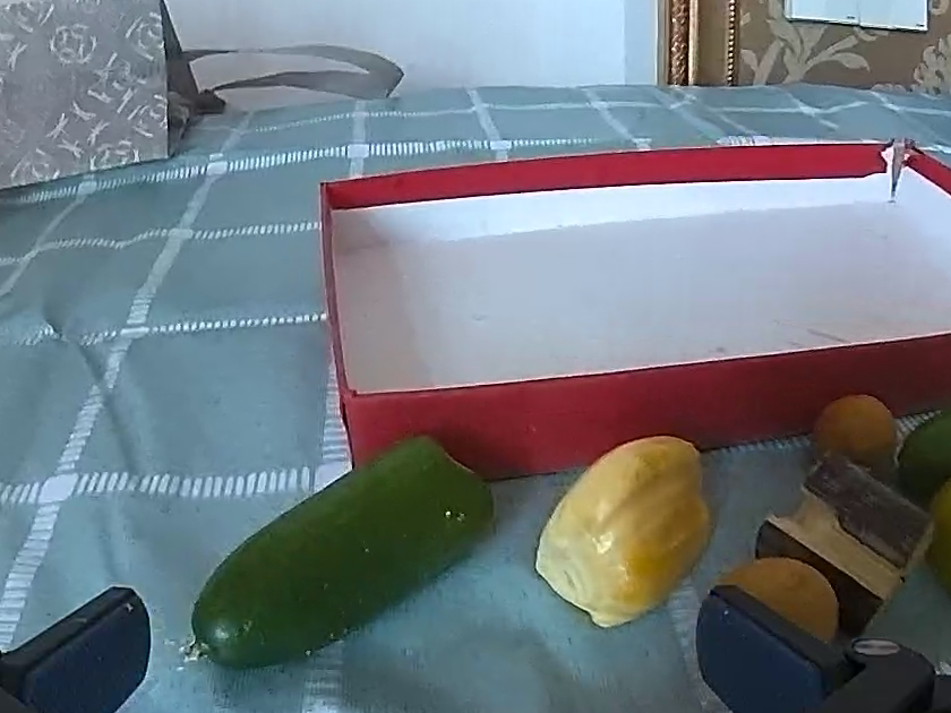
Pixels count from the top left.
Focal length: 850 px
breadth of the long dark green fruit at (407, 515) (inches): 1.3
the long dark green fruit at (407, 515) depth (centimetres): 20.0
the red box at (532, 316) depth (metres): 0.328
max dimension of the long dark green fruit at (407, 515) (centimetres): 7.8
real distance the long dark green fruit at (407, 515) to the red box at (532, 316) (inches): 5.8
